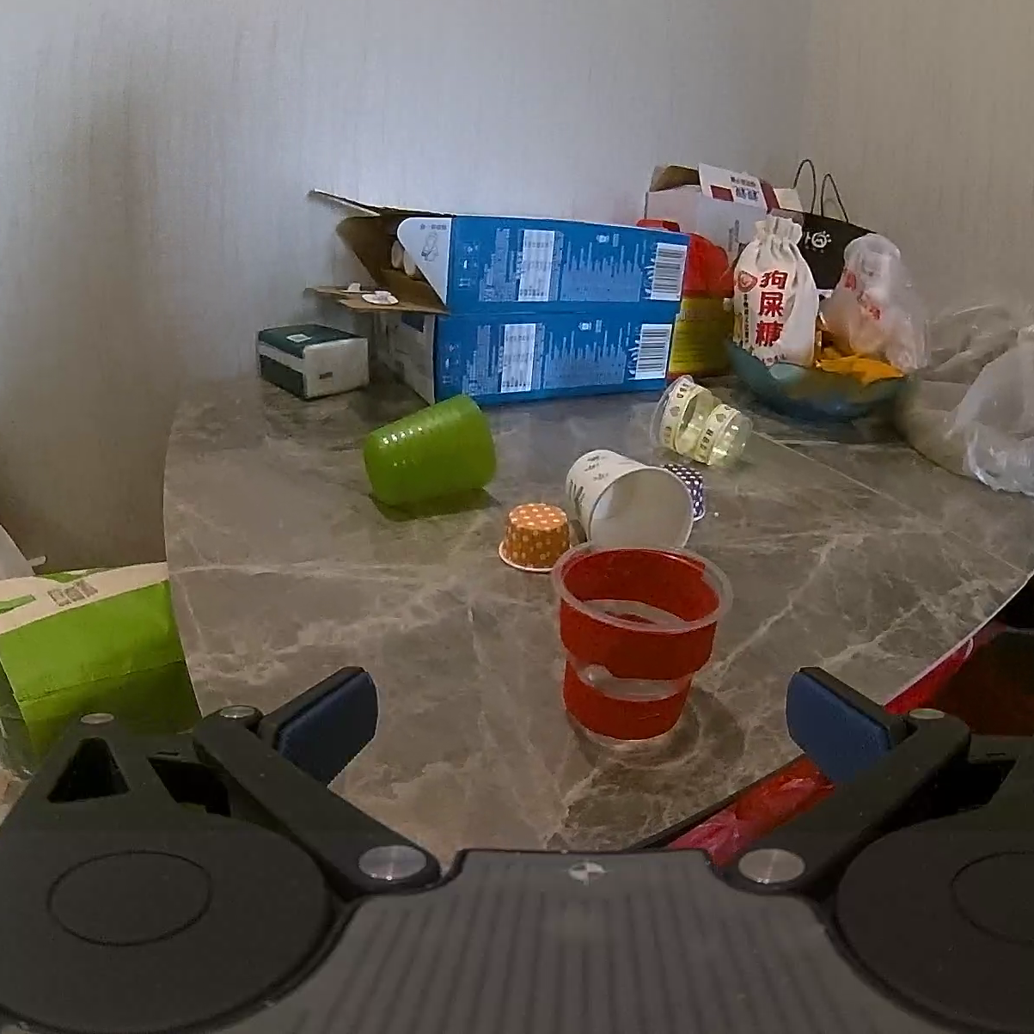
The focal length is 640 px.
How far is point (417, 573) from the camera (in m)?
0.390
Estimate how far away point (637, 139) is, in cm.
92.1
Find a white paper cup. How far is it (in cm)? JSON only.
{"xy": [630, 504], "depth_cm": 39.1}
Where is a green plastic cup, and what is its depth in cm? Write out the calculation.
Position in the image: (439, 449)
Endpoints: (365, 468), (492, 436)
Apparent size = √((492 - 365)² + (468 - 436)²) = 131 px
Actual size ≈ 9.5 cm
Depth = focal length · actual size / apparent size = 640 · 9.5 / 131 = 46.4 cm
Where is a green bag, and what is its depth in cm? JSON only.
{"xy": [57, 647], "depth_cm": 35.5}
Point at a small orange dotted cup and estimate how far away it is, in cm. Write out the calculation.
Position in the image: (535, 542)
Endpoints: (527, 570), (546, 503)
Apparent size = √((546 - 527)² + (570 - 503)²) = 70 px
Actual size ≈ 4.5 cm
Depth = focal length · actual size / apparent size = 640 · 4.5 / 70 = 41.1 cm
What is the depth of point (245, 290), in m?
0.703
